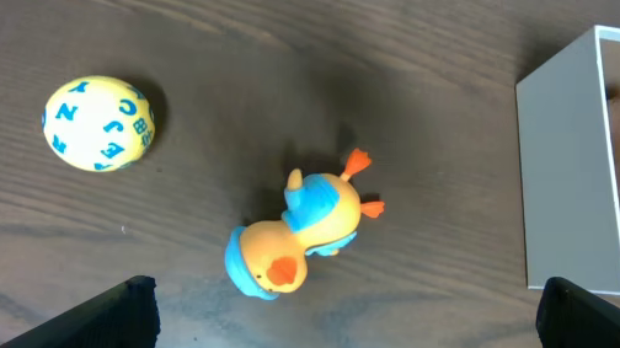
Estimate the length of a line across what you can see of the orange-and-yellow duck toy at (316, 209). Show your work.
Real size ≈ 12.4 cm
Endpoints: (235, 284), (370, 161)
Size in pixels = √((370 − 235)² + (284 − 161)²) = 183 px
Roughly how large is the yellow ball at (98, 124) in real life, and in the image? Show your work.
Real size ≈ 6.1 cm
Endpoints: (98, 76), (98, 170)
Size in pixels = 170 − 76 = 94 px
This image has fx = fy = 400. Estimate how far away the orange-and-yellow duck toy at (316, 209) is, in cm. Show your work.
Depth = focal length × real size / size in pixels = 400 × 12.4 / 183 = 27.1 cm
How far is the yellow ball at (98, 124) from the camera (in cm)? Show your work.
Depth = focal length × real size / size in pixels = 400 × 6.1 / 94 = 26.0 cm
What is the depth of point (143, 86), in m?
0.319
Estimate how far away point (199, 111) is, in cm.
32.1
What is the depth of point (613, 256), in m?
0.246
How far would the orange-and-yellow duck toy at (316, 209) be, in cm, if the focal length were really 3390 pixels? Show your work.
Depth = focal length × real size / size in pixels = 3390 × 12.4 / 183 = 229.7 cm
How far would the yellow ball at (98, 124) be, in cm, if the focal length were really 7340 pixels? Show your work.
Depth = focal length × real size / size in pixels = 7340 × 6.1 / 94 = 476.3 cm
